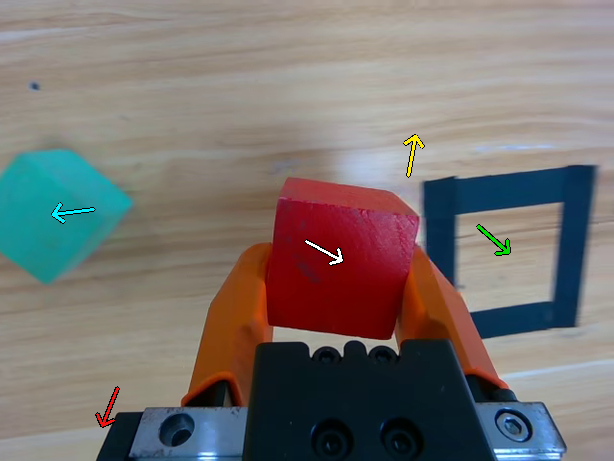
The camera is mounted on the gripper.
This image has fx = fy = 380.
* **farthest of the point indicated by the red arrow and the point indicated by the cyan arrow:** the point indicated by the red arrow
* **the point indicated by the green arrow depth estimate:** 8.7 in
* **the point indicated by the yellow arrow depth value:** 7.8 in
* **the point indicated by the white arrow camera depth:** 4.2 in
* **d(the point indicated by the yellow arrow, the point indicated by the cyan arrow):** 6.8 in
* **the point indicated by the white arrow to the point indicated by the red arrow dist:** 8.3 in
